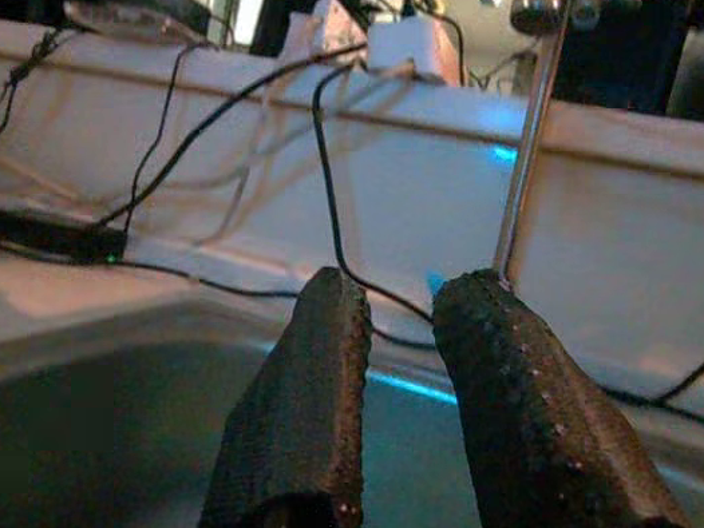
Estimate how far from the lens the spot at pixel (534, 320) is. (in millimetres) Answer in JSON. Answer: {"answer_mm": 79}
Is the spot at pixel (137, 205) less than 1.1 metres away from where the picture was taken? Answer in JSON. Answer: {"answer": true}
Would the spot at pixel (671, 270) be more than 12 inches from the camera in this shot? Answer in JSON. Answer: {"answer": true}
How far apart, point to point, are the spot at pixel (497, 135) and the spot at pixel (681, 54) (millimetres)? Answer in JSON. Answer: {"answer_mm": 213}
